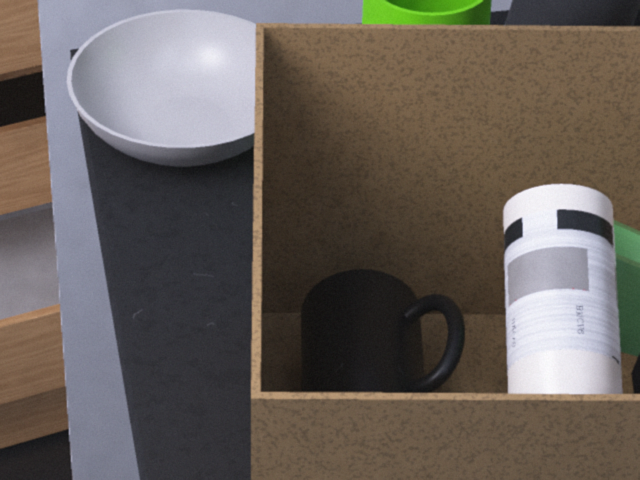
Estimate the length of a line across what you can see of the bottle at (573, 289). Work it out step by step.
Real size ≈ 5.8 cm
Edge pixels: (505, 291), (616, 288)
Apparent size = √((616 - 505)² + (291 - 288)²) = 111 px
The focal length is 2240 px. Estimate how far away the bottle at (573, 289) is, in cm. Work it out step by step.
Depth = focal length × real size / apparent size = 2240 × 5.8 / 111 = 117.0 cm
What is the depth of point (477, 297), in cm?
139.1
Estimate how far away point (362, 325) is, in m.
1.280
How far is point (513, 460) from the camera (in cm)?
106.0
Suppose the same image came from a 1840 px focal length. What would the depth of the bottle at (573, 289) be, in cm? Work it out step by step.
Depth = focal length × real size / apparent size = 1840 × 5.8 / 111 = 96.1 cm
